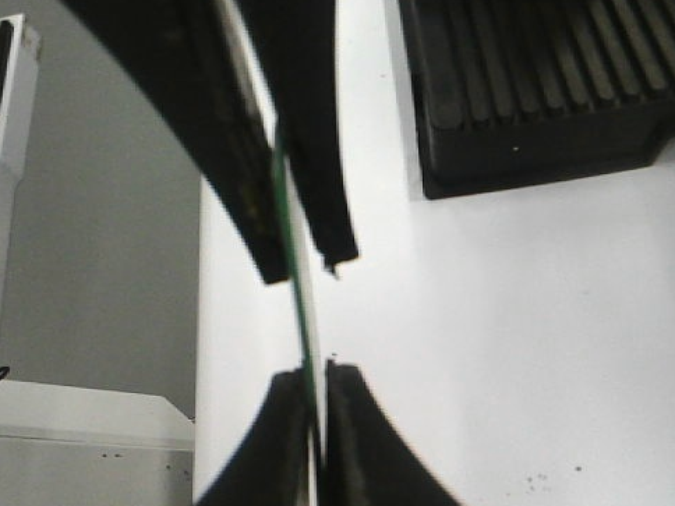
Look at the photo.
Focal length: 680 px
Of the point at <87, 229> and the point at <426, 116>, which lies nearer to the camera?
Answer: the point at <426, 116>
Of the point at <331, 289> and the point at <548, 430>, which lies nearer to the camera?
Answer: the point at <548, 430>
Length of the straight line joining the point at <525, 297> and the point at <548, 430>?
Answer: 5.1 centimetres
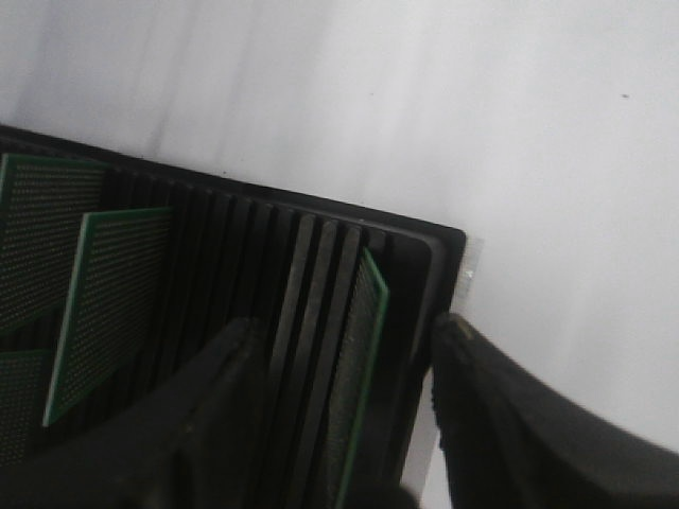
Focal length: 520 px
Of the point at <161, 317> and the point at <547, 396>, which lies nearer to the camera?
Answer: the point at <547, 396>
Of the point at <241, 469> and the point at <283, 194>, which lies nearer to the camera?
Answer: the point at <241, 469>
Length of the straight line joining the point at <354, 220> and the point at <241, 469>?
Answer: 12.5 centimetres
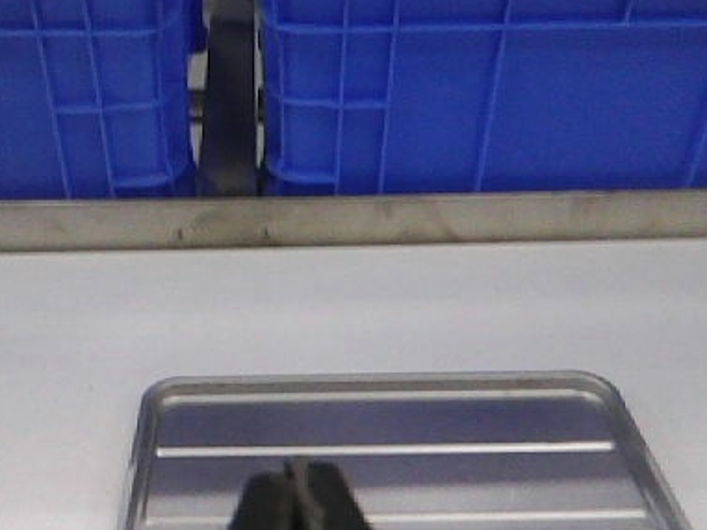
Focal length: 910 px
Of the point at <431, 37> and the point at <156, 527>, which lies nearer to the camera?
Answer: the point at <156, 527>
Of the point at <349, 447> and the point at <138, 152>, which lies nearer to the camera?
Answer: the point at <349, 447>
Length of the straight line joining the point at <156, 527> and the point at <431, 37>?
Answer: 31.6 centimetres
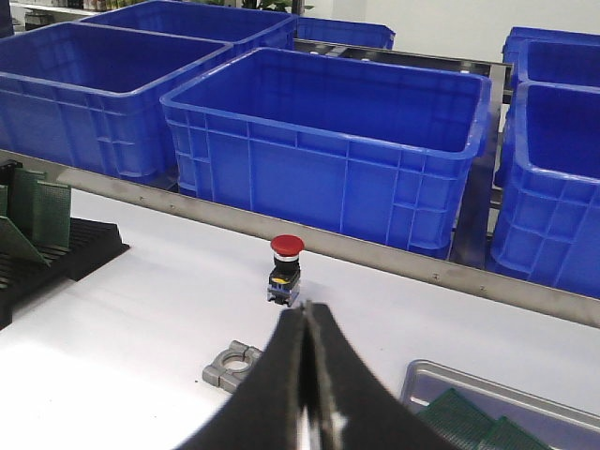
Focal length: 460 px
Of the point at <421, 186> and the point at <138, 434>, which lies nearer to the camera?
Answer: the point at <138, 434>
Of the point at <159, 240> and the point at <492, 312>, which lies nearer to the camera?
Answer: the point at <492, 312>
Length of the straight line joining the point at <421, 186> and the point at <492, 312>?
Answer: 17.3 centimetres
